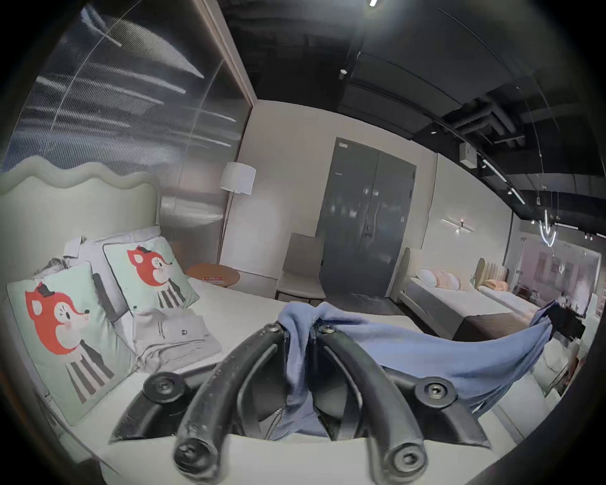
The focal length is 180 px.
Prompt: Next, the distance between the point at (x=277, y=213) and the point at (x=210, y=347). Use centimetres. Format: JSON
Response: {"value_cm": 212.0}

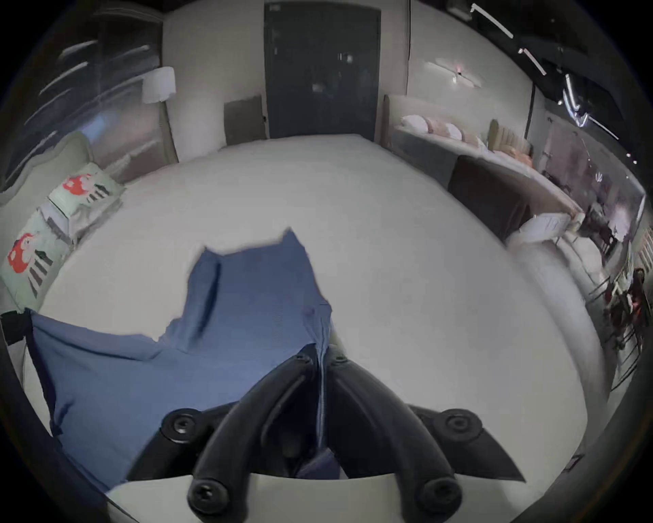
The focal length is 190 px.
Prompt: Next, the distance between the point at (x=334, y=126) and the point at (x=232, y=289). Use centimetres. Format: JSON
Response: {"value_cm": 269.4}

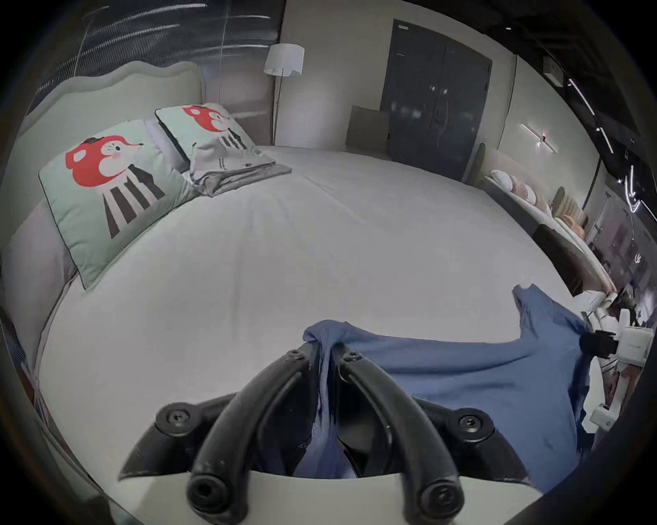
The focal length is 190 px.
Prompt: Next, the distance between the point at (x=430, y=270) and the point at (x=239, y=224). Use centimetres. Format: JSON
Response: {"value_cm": 39.2}

